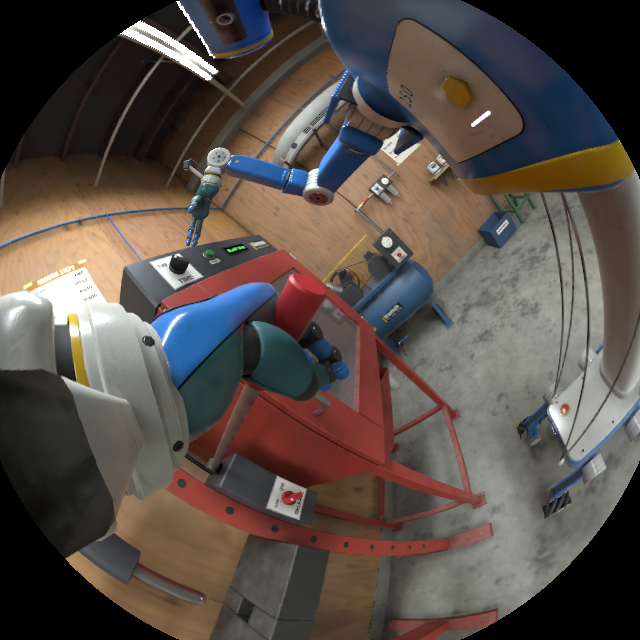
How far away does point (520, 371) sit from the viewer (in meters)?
0.762

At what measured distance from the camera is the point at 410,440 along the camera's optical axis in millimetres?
1141

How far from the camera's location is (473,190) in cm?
20.0

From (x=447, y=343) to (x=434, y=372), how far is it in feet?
0.902

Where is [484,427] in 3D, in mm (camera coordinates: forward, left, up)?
(768, -866, -566)

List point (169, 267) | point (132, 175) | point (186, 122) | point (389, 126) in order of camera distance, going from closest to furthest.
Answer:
point (389, 126)
point (169, 267)
point (132, 175)
point (186, 122)

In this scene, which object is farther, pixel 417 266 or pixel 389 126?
pixel 417 266

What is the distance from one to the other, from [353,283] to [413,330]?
0.860m

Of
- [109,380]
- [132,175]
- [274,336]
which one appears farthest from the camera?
[132,175]

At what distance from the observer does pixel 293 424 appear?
1.032ft

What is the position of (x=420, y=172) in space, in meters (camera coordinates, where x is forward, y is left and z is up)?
(1.583, -1.009, 1.480)

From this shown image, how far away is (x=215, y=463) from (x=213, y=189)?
2.063 ft

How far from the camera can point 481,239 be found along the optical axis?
1716mm

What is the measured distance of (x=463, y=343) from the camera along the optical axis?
1.323 meters

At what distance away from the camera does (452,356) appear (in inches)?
52.99

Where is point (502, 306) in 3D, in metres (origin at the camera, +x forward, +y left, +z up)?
(1.145, -1.350, 0.100)

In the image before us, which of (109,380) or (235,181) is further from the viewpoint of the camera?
(235,181)

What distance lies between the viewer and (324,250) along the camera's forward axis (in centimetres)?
211.7

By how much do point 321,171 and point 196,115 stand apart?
3052 mm

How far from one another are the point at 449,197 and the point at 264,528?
2592 mm

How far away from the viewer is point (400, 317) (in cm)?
166.1

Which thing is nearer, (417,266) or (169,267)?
(169,267)

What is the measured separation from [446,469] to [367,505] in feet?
1.497
